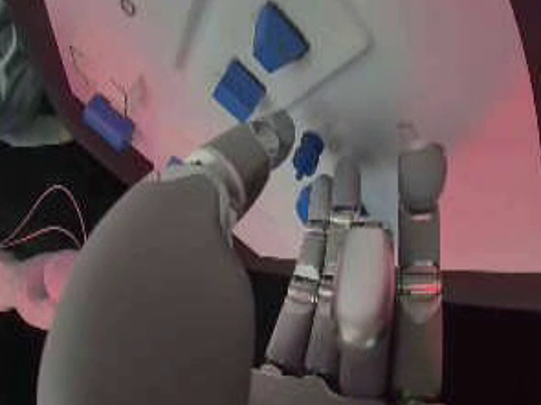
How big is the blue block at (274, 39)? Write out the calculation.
Physical span ≈ 2.0 cm
Edge pixels: (257, 17), (291, 62)
Span in pixels = √((291 - 257)² + (62 - 17)²) = 56 px
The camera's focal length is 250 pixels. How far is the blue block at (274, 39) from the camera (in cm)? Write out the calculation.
Depth = focal length · physical span / span in pixels = 250 · 2.0 / 56 = 8.9 cm
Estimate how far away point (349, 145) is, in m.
0.13
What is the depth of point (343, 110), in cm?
11.7
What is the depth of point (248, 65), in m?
0.12
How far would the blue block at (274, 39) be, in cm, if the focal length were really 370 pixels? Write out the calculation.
Depth = focal length · physical span / span in pixels = 370 · 2.0 / 56 = 13.2 cm
